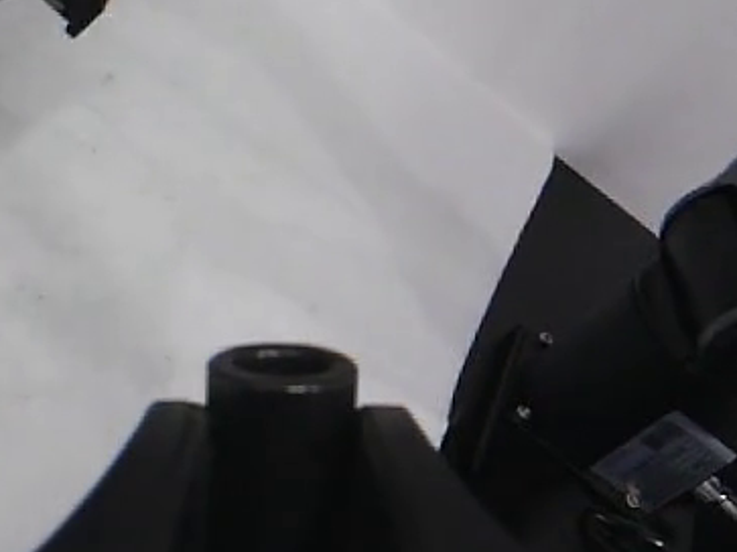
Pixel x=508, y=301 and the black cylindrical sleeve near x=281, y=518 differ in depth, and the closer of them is the black cylindrical sleeve near x=281, y=518.
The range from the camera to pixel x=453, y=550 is 86 millimeters.
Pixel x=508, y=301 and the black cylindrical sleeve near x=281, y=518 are 512 millimeters apart.
